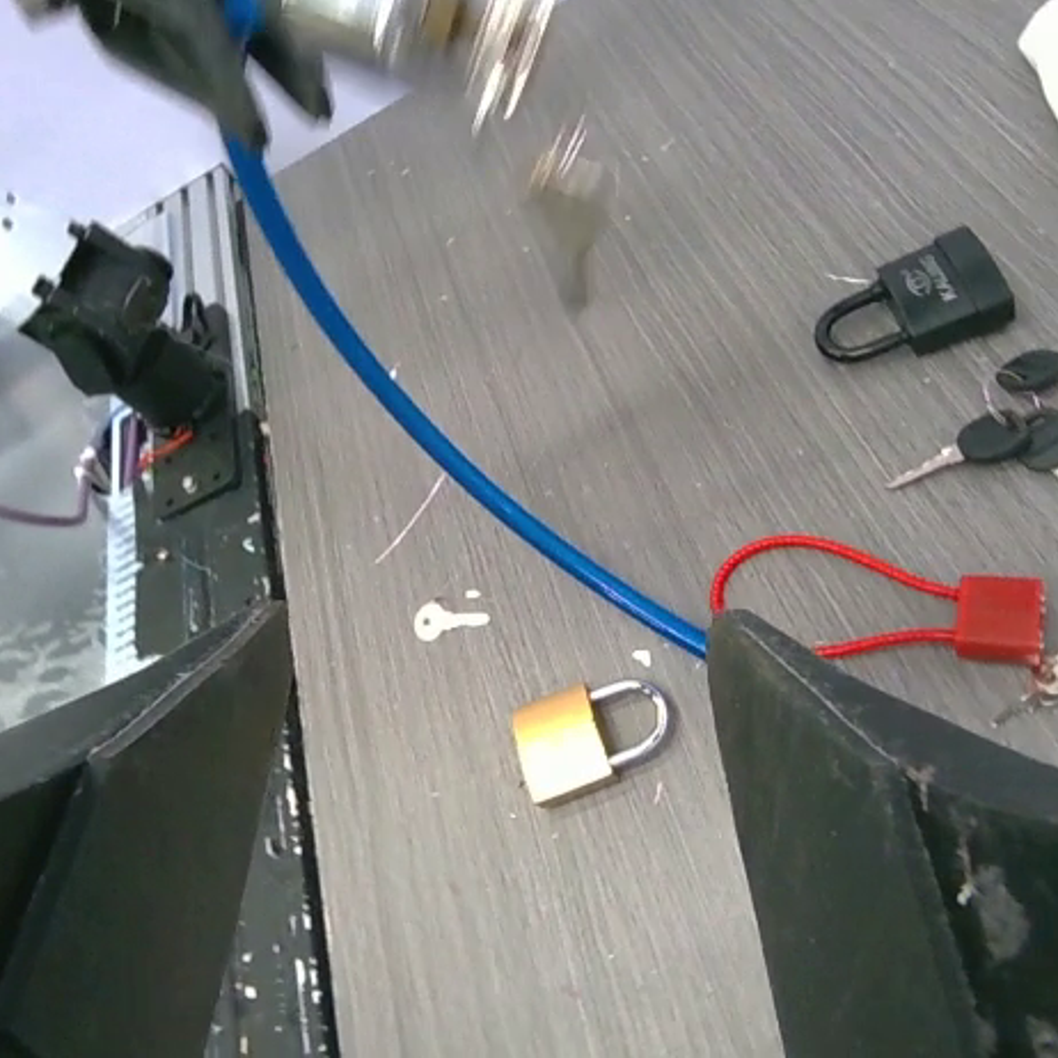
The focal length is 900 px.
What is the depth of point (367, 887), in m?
0.43
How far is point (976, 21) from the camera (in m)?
0.55
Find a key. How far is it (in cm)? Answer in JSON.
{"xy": [992, 438], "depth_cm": 40.4}
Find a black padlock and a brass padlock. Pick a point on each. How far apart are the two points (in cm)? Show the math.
Black padlock: at (946, 291), depth ~ 43.5 cm
Brass padlock: at (564, 754), depth ~ 40.9 cm
Offset across the image ~ 28.7 cm
Depth offset = 43.5 - 40.9 = 2.6 cm
Straight-line distance = sqrt(offset across the image**2 + depth offset**2) = sqrt(28.7**2 + 2.6**2) = 28.8 cm
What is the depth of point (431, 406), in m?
0.58
